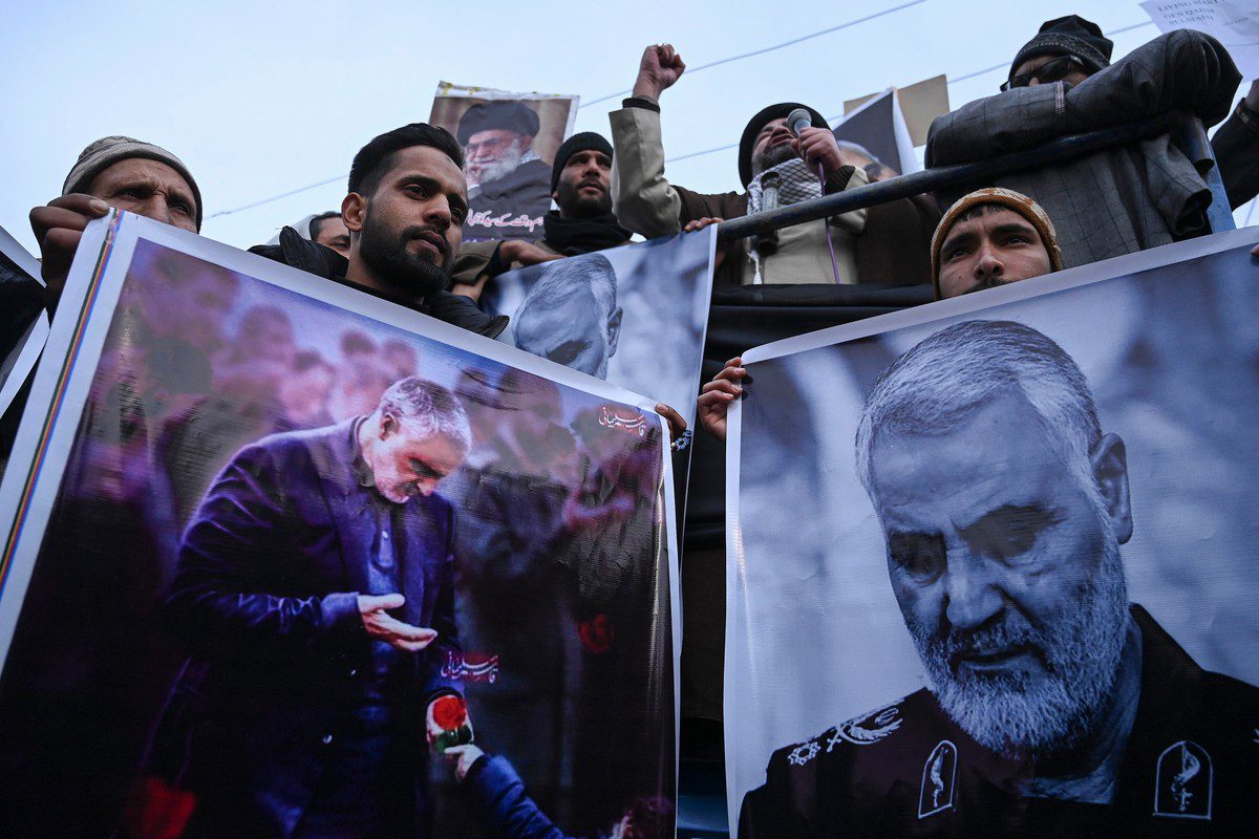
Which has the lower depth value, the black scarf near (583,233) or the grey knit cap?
The grey knit cap
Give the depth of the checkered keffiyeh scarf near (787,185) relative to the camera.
9.2 ft
